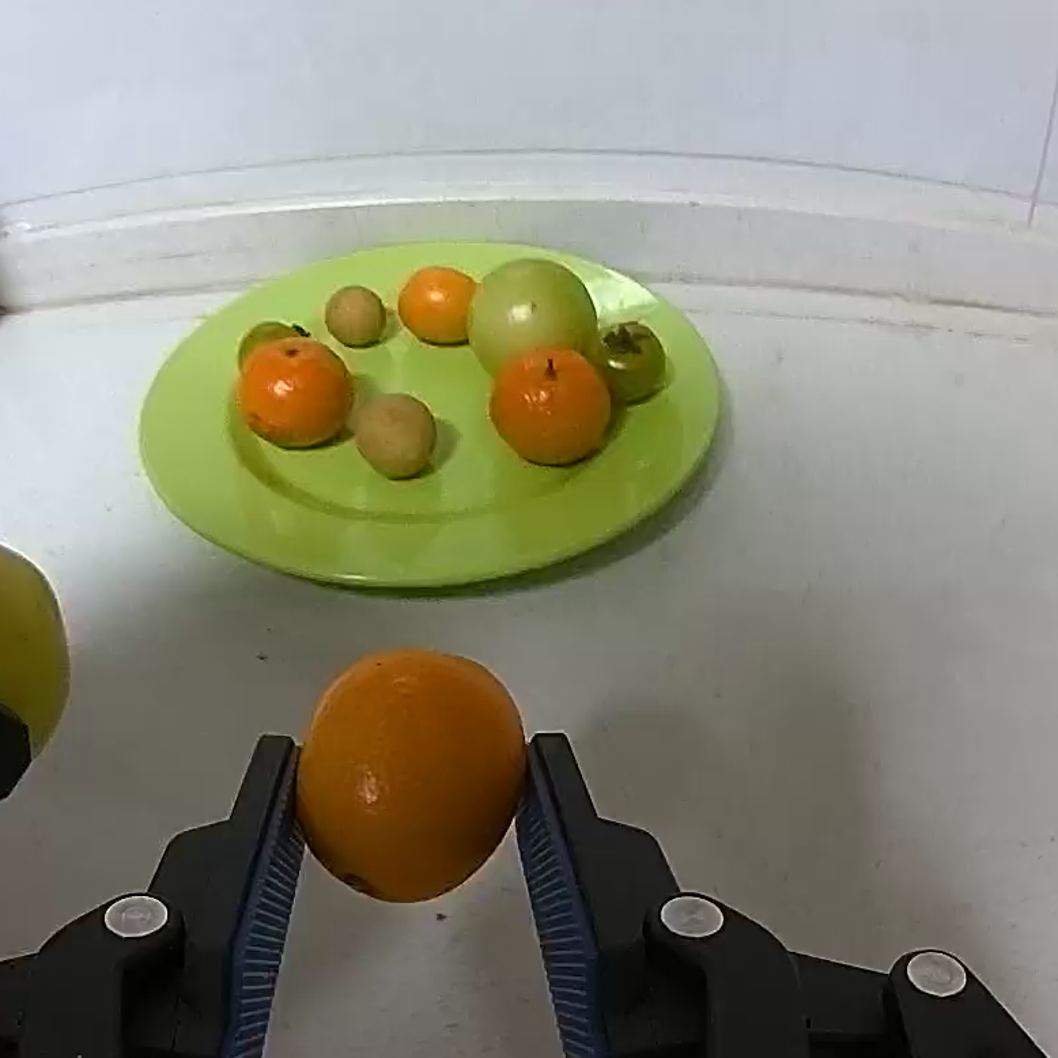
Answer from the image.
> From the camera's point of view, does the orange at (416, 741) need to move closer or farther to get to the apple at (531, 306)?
farther
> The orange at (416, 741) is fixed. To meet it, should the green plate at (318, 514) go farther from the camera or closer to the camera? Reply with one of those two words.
closer
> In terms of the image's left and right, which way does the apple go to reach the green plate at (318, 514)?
left
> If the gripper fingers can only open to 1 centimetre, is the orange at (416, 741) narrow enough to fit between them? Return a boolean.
false
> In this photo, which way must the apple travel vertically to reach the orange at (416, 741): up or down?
down
